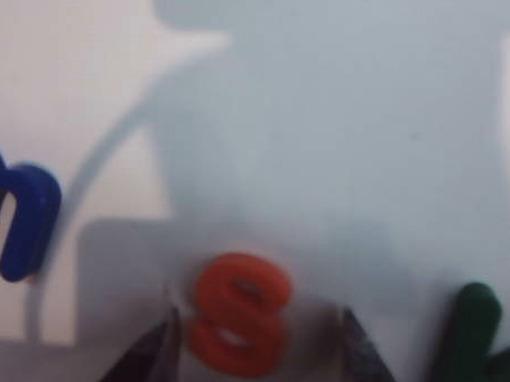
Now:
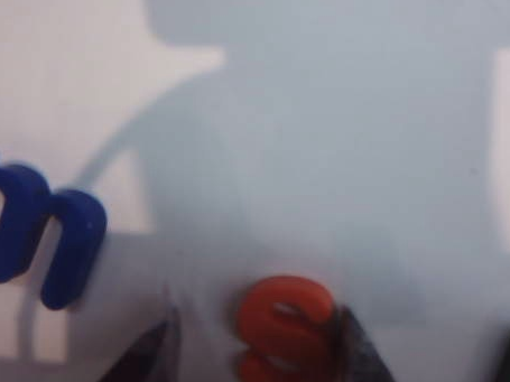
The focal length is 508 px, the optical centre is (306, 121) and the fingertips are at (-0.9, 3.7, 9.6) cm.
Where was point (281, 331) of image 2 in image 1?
[233, 306]
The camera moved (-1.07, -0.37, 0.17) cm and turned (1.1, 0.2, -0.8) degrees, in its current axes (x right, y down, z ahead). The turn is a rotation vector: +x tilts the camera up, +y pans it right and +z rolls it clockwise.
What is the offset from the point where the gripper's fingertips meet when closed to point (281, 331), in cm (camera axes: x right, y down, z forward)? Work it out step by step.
Match in image 1: (233, 306)
Lens distortion: small
Without the rotation = (233, 306) rotated by (-1.1, -0.2, 0.8) degrees = (228, 316)
Disparity in x = 228 - 281 = -53 px
Pixels from centre = 228 - 306 = -78 px
Depth = (focal length * move right - pixels from centre * move ahead) / disparity = (508 * (-1.07) - (-78) * 0.17) / (-53) = (-543.56 - (-13.26)) / (-53) = -530.3 / (-53) = 10.0 cm
Right of the camera = (x - centre x) * depth / focal length = (281 - 306) * 10.0 / 508 = -0.5 cm
Down from the camera = (y - centre y) * depth / focal length = (331 - 121) * 10.0 / 508 = 4.1 cm
Offset = (right, down, depth) - fingertips = (-0.5, 4.1, 10.0) - (-0.9, 3.7, 9.6) = (0.4, 0.4, 0.4) cm
Would closing now pinch that exact spot? yes
